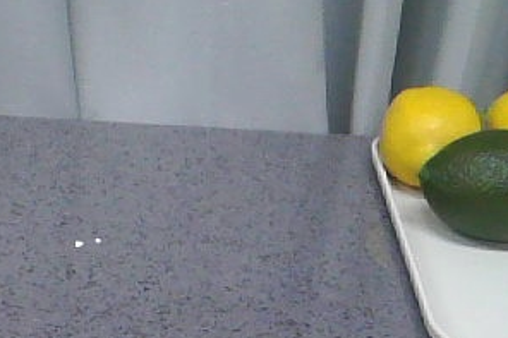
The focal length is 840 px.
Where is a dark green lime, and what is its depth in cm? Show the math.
Pixel: (500, 186)
Edges: (495, 240), (504, 130)
Apparent size = √((504 - 495)² + (240 - 130)²) = 110 px
Actual size ≈ 6.2 cm
Distance = focal length · actual size / apparent size = 840 · 6.2 / 110 = 47.3 cm
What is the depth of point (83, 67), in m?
0.625
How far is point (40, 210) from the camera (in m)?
0.523
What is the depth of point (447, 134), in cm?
52.3
